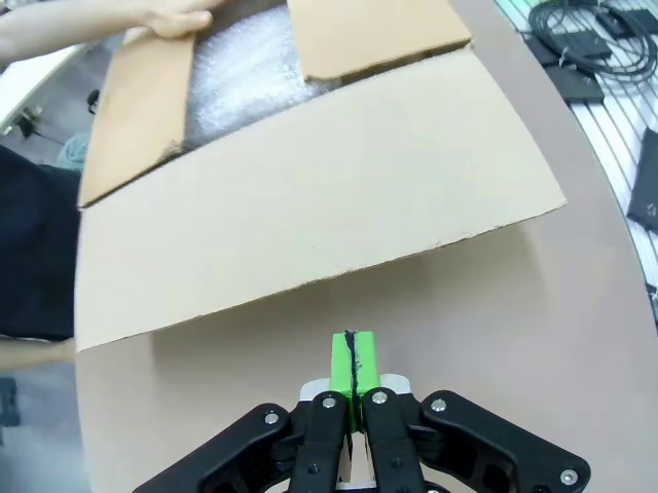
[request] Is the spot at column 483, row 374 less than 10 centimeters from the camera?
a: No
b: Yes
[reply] a: No
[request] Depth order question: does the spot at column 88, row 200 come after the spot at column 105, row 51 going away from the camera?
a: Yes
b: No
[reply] b: No
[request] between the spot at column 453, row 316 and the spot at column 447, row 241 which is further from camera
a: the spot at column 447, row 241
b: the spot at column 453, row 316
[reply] b: the spot at column 453, row 316
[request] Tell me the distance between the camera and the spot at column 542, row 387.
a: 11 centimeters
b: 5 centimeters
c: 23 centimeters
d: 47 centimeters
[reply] c: 23 centimeters
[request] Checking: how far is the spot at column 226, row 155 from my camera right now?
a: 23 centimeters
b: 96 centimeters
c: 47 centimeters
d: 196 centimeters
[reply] a: 23 centimeters
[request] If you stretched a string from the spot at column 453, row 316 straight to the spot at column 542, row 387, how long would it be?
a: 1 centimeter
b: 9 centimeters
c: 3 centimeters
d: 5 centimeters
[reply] b: 9 centimeters
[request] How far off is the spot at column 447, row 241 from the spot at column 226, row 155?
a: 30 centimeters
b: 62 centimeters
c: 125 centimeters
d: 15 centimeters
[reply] d: 15 centimeters
